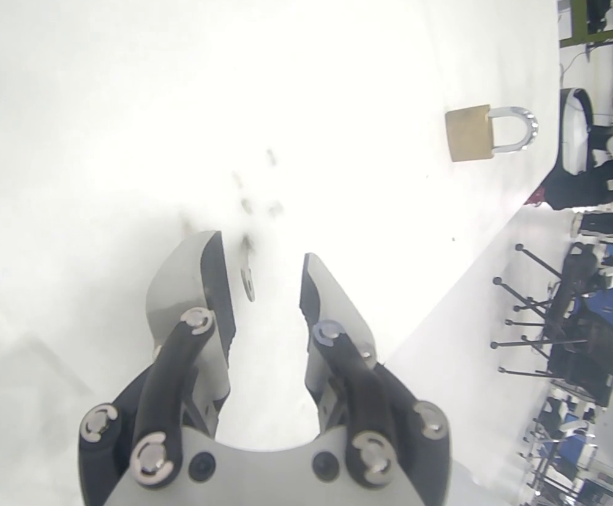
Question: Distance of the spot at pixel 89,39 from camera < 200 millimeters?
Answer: Yep

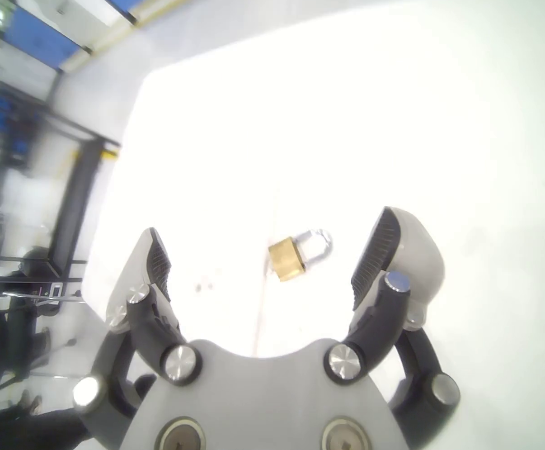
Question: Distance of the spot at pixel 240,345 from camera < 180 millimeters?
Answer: Nope

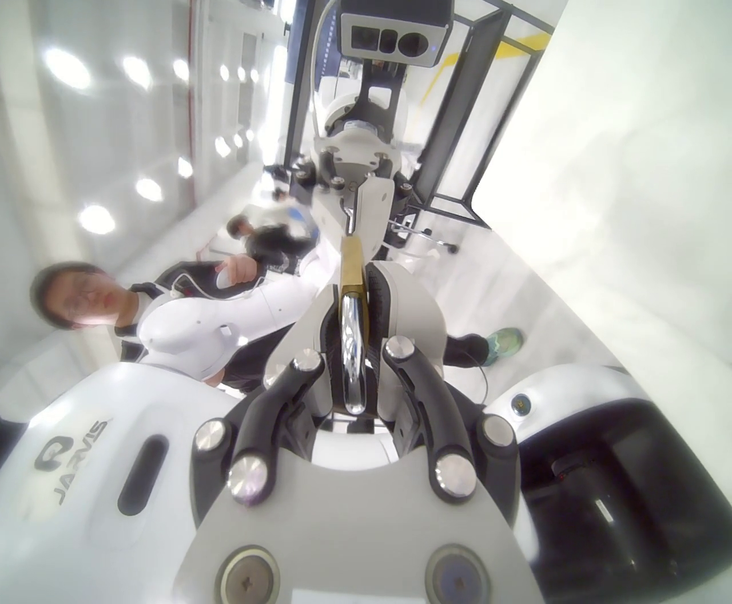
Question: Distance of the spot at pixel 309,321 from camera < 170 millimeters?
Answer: Yep

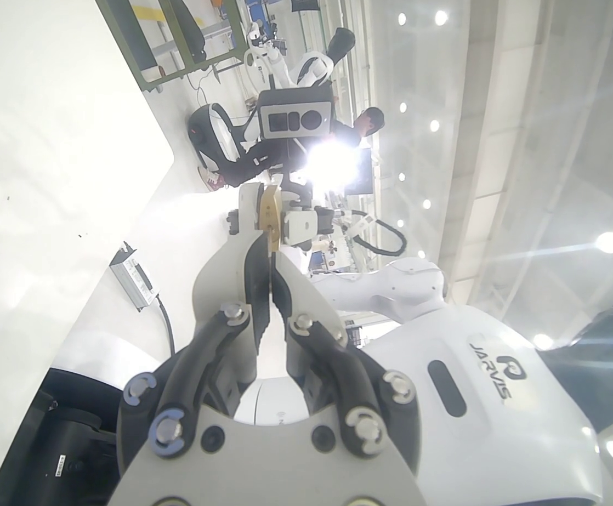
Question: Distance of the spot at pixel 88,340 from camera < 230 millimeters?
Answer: Nope

